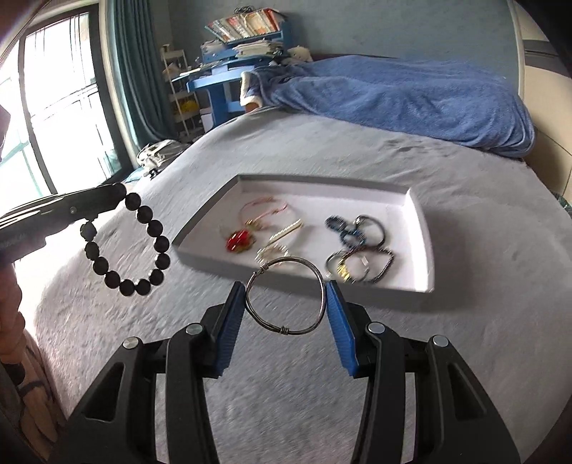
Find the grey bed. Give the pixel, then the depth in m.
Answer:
(465, 214), 0.285 m

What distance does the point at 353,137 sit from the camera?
0.577 meters

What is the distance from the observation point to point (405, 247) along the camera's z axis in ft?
0.805

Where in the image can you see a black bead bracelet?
[129,243]

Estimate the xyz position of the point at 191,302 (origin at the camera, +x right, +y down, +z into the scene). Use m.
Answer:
(-0.103, 0.077, 0.224)

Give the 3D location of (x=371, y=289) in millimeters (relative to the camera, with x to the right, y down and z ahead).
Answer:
(77, 48, 177)

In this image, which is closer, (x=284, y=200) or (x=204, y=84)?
(x=284, y=200)

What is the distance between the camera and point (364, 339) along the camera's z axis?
72 mm

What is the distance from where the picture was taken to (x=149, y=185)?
45.5cm

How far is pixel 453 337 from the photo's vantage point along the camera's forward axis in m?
0.151

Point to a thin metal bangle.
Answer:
(286, 296)

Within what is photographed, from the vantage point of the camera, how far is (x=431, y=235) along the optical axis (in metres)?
0.260

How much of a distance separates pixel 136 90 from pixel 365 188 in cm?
196.4

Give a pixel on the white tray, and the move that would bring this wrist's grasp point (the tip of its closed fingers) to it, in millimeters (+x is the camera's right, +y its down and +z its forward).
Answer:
(425, 250), offset (154, -19, 74)

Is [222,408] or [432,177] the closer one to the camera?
[222,408]

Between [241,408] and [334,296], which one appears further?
[241,408]

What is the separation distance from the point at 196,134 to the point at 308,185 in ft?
6.573

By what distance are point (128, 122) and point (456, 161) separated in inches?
86.40

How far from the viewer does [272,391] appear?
0.147m

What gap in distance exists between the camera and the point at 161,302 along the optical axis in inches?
8.88

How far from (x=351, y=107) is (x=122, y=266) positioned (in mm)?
922
